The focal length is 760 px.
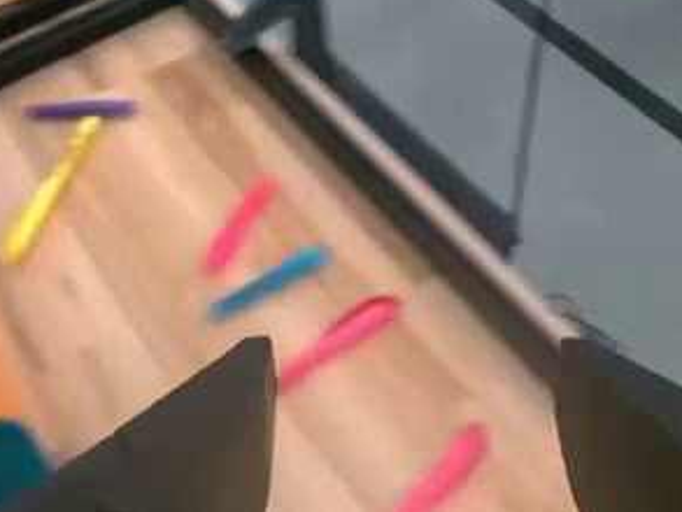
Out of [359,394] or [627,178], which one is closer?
[359,394]

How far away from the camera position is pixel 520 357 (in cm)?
46.7

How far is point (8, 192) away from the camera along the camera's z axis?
0.556m

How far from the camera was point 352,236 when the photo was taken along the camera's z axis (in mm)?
522

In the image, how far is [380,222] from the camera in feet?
1.728

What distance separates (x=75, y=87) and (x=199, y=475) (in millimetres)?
603

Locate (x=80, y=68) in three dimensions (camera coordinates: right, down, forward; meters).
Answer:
(-0.217, -0.156, 0.624)

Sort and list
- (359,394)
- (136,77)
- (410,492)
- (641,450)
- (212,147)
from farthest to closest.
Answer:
(136,77) > (212,147) > (359,394) > (410,492) > (641,450)

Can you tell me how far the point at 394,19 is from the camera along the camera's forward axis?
1889mm

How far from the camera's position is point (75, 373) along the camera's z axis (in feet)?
1.560

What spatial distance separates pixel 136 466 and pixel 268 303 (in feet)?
1.412

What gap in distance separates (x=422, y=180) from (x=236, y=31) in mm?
194

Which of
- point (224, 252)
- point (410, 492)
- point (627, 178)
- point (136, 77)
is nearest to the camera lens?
point (410, 492)

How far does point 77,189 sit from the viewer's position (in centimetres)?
55.6

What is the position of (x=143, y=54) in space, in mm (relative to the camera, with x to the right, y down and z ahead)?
(-166, -169, 629)

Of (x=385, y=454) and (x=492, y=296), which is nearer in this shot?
(x=385, y=454)

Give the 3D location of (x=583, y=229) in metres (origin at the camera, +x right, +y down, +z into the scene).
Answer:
(0.489, -0.054, 1.512)

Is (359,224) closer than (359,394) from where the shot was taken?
No

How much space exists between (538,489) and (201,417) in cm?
38.6

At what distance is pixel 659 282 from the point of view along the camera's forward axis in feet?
4.713

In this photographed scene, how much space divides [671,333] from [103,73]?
1.142m

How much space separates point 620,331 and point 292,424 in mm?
1079

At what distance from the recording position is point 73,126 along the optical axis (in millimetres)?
588
